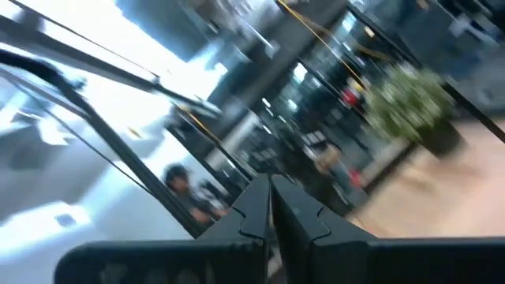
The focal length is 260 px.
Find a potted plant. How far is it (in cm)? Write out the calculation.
Location: (409, 102)
Opposite edges: (405, 138), (430, 72)
Size in the image = sqrt((430 - 405)^2 + (138 - 72)^2) = 71 px
Physical size ≈ 15.0 cm
Depth = focal length * physical size / size in the image = 260 * 15.0 / 71 = 54.9 cm
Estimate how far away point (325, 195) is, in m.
0.735
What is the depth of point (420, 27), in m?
2.888
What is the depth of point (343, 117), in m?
4.297
